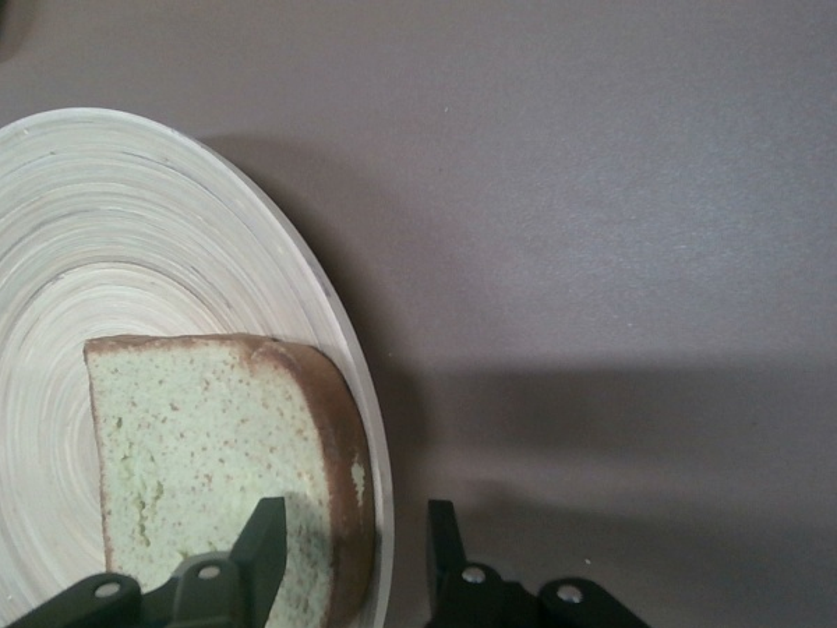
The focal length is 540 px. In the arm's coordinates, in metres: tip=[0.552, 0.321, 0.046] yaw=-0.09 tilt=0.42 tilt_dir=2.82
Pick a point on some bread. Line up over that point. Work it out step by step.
Bread: pixel (209, 447)
Spot straight below the gripper: (358, 533)
Error right in the picture ≈ -0.056 m
Error up in the picture ≈ 0.023 m
Picture right, in the arm's axes = (cos(yaw), sin(yaw)) = (cos(-0.09), sin(-0.09)) = (0.996, -0.090)
Picture up, in the arm's axes = (-sin(yaw), cos(yaw)) = (0.090, 0.996)
Move = error right · picture right + error up · picture up = -0.056 · (0.996, -0.090) + 0.023 · (0.090, 0.996) = (-0.054, 0.028) m
Target = tip + move = (0.552, 0.321) + (-0.054, 0.028) = (0.498, 0.349) m
Distance to move = √((-0.054)² + 0.028²) = 0.061 m
Lined up to begin with (within 0.02 m)? 0.061 ≥ 0.02, so no
